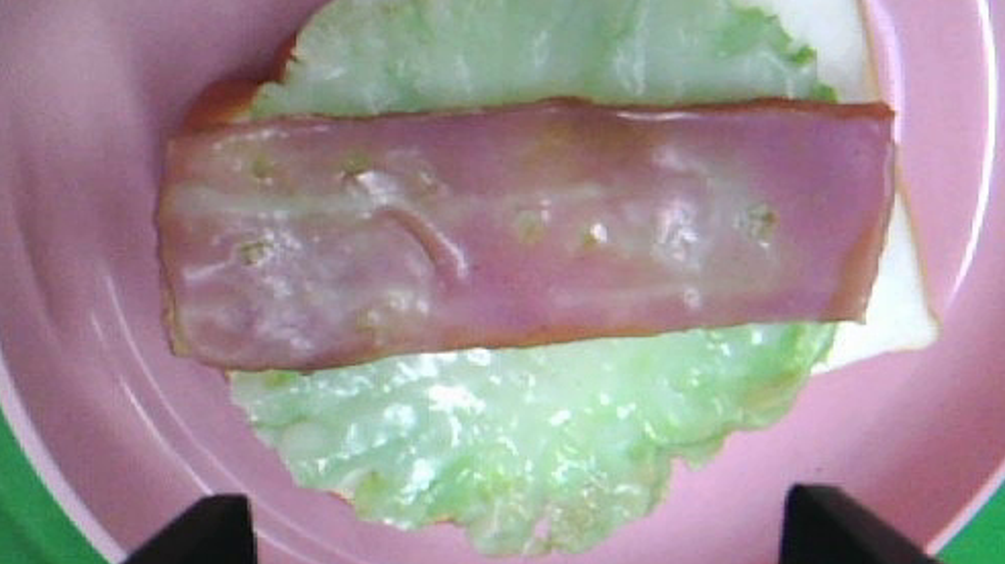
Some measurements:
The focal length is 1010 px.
The bacon strip gets reached by a sideways scan starting at the image centre if the scan goes which way, left or right?
(A) left
(B) right
=> (A)
After a pan to centre the bacon strip that goes twice as far as needed, on which side of centre does the bacon strip end up, left or right?
(A) left
(B) right
=> (B)
